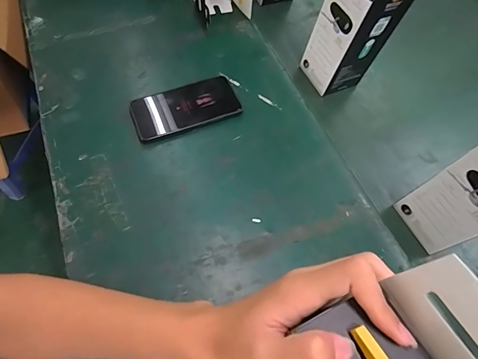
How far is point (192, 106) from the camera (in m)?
0.53
